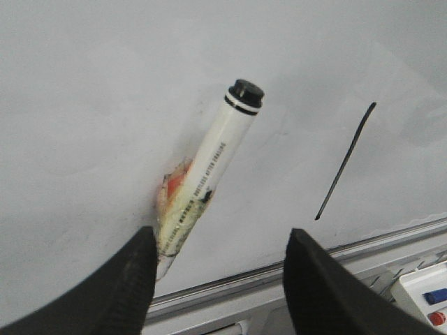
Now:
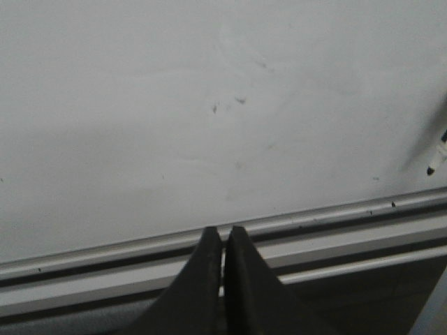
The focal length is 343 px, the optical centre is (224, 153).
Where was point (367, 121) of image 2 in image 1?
[36, 238]
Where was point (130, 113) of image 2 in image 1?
out of view
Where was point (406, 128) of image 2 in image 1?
[106, 241]
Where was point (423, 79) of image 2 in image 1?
[106, 187]
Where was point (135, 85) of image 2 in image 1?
out of view
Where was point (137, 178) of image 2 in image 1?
out of view
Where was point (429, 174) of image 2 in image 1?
[156, 284]
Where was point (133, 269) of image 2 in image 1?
out of view
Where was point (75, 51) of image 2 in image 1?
out of view
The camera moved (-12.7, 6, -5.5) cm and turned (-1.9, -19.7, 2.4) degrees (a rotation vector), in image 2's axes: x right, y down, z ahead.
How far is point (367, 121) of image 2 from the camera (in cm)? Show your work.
In image 1: (36, 238)
Lens distortion: small
Without the rotation = (36, 238) rotated by (1.9, 19.7, -2.4) degrees = (173, 222)
Shift in x = 173 - 367 = -194 px
Pixels from centre = 173 - 224 = -51 px
Depth = (focal length · move right - pixels from centre · move ahead) / shift = (343 · (-12.7) - (-51) · (-5.5)) / (-194) = (-4356.1 - 280.5) / (-194) = -4636.6 / (-194) = 23.9 cm
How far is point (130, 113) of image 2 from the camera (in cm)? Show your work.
In image 1: out of view, so can't triangulate
Depth by eye ≈ 21.7 cm
